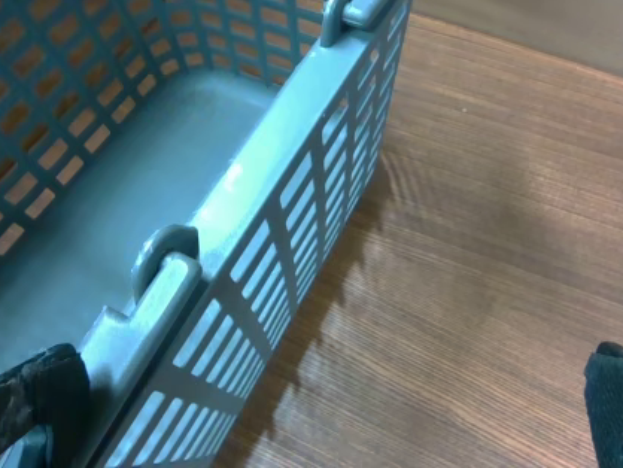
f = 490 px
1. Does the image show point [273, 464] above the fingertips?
No.
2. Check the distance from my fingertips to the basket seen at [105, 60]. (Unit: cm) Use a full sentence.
The basket seen at [105, 60] is located 40.6 centimeters from the end effector's fingertips.
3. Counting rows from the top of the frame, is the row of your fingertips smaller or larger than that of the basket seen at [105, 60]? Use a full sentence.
The row number is larger for the fingertips.
